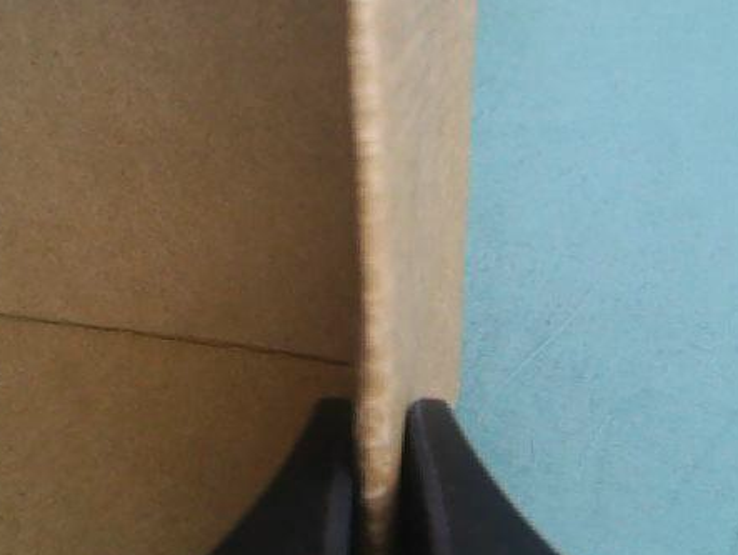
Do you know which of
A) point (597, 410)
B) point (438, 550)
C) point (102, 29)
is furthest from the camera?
point (597, 410)

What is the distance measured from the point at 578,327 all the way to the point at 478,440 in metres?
0.070

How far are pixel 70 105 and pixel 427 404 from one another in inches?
5.62

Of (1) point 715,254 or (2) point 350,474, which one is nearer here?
(2) point 350,474

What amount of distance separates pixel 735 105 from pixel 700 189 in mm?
48

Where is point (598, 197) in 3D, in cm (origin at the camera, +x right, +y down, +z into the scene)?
(11.1, -3.9, 39.6)

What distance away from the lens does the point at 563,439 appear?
1.224ft

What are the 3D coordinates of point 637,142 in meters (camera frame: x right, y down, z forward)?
(0.132, -0.066, 0.402)

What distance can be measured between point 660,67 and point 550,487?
213mm

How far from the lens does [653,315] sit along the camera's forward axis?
1.262 ft

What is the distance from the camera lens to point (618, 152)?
401mm

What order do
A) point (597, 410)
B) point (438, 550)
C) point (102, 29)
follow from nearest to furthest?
point (438, 550), point (102, 29), point (597, 410)

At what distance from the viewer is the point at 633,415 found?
1.231 feet

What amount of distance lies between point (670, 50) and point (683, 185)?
7.1cm

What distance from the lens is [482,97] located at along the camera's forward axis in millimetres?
406

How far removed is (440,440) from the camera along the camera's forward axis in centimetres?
10.5

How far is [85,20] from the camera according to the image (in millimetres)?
201

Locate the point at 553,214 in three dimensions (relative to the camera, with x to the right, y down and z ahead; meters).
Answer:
(0.089, -0.031, 0.394)

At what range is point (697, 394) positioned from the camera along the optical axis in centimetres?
37.8

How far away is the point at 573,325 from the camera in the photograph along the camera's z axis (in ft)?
1.258

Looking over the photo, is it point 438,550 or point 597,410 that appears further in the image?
point 597,410

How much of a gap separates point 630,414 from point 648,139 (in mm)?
134

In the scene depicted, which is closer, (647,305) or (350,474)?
(350,474)
